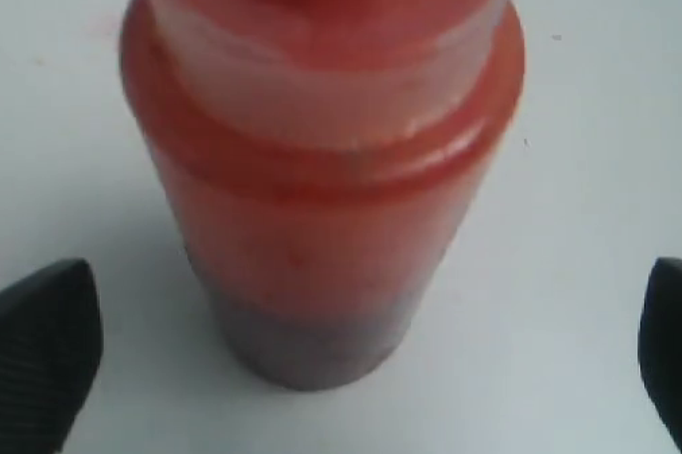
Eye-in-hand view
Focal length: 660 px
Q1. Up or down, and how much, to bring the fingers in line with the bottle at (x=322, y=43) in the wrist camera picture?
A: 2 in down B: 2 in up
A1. B

